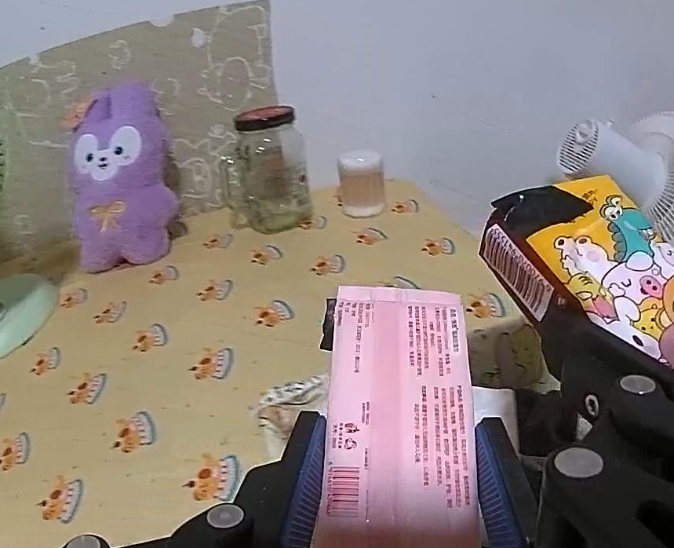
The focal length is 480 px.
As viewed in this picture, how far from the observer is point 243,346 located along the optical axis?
397 millimetres

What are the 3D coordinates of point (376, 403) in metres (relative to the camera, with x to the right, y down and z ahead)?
(0.010, 0.034, 0.122)

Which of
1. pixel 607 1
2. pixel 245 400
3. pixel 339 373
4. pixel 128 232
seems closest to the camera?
pixel 339 373

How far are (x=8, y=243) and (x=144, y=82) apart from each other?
0.310 meters

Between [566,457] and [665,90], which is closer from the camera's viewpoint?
[566,457]

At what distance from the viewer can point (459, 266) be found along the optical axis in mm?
469

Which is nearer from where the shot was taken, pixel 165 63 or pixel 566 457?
pixel 566 457

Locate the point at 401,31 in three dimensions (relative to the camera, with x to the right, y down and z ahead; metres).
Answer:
(0.082, -0.344, 0.617)

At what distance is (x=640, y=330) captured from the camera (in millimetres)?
104

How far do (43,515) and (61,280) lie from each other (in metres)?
0.362

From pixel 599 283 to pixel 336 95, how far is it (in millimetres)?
589

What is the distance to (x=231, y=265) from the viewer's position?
524mm

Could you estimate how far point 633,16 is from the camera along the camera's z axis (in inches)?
26.25

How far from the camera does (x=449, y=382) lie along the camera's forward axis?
125 millimetres

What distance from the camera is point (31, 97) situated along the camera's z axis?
52.4 centimetres

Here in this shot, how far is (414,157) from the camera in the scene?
715 millimetres

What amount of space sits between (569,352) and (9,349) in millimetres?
526

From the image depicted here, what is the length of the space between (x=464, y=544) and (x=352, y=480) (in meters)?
0.031

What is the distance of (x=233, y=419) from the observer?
12.85 inches

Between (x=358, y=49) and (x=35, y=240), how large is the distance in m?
0.534

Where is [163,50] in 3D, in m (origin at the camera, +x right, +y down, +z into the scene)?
(-0.231, -0.289, 0.553)

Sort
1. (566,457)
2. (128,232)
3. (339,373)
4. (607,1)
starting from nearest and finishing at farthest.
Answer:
(566,457) → (339,373) → (128,232) → (607,1)
